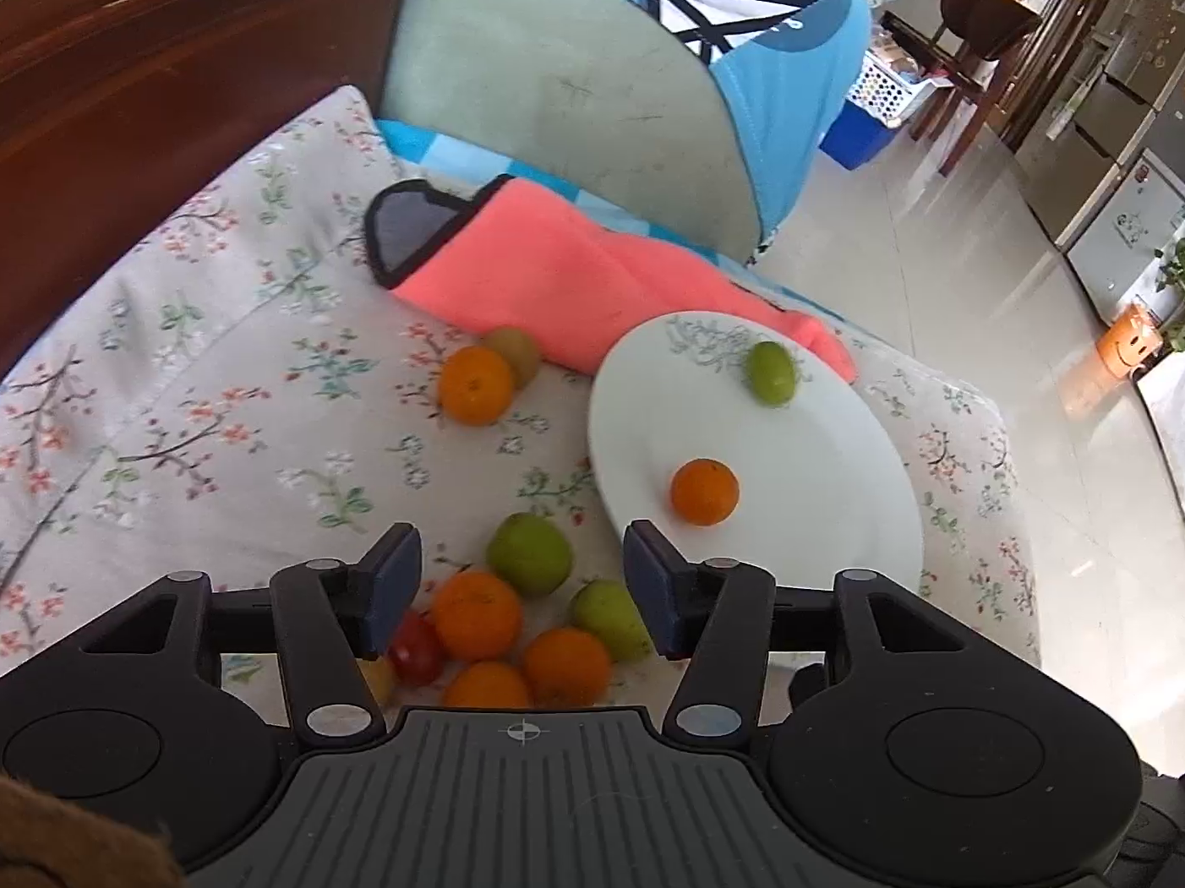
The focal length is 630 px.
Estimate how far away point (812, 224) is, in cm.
127.7
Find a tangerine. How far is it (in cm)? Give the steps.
Position in the image: (705, 493)
Endpoints: (669, 492), (739, 492)
Span in the image = 739 - 669 = 70 px
Physical span ≈ 3.0 cm
Distance = focal length * physical span / span in the image = 630 * 3.0 / 70 = 27.0 cm
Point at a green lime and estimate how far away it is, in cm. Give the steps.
Position in the image: (532, 553)
Endpoints: (499, 527), (563, 581)
Span in the image = sqrt((563 - 499)^2 + (581 - 527)^2) = 84 px
Physical span ≈ 3.1 cm
Distance = focal length * physical span / span in the image = 630 * 3.1 / 84 = 23.2 cm
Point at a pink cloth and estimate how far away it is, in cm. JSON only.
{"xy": [532, 264], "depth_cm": 31.9}
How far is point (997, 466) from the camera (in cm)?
38.5
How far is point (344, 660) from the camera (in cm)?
7.2
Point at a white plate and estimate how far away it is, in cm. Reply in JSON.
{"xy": [827, 496], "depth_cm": 30.9}
